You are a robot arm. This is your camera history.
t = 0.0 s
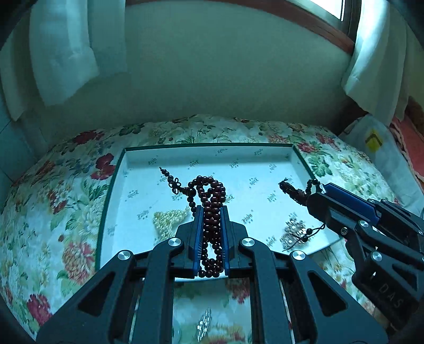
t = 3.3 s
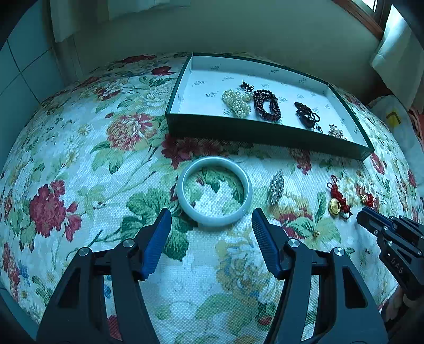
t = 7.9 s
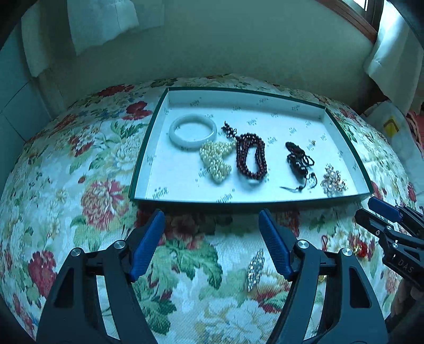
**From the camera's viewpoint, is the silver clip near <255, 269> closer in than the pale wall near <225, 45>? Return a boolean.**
true

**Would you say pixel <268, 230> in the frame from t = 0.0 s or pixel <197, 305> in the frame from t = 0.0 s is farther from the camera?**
Pixel <268, 230> in the frame from t = 0.0 s, I'd say.

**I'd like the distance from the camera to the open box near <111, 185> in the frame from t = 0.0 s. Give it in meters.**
Close to 0.209 m.

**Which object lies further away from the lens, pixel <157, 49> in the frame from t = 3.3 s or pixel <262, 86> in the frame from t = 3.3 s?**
Pixel <157, 49> in the frame from t = 3.3 s.

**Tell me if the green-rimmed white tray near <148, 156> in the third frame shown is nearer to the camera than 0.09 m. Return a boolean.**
false

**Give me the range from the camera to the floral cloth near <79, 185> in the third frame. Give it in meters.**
Close to 0.172 m.

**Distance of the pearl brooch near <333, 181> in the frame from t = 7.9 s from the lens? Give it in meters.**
Around 0.190 m.

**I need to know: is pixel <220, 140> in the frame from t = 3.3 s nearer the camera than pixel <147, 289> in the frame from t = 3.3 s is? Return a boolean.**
false

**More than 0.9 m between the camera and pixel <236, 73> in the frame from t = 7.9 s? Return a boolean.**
false

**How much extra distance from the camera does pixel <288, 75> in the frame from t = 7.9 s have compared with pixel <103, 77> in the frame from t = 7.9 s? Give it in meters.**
Close to 0.083 m.

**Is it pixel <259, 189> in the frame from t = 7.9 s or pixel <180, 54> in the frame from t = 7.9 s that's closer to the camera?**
Pixel <259, 189> in the frame from t = 7.9 s is the nearer one.

